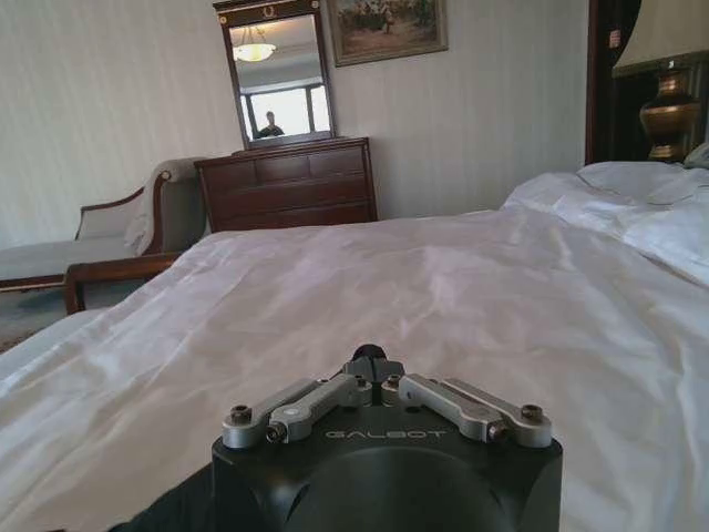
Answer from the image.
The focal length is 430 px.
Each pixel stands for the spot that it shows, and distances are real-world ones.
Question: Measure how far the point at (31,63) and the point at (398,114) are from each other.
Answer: ~2.68 m

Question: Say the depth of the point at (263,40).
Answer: ~2.99 m

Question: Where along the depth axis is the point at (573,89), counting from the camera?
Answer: ~3.00 m

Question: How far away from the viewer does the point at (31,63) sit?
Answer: ~3.12 m

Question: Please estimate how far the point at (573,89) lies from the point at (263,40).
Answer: ~2.19 m

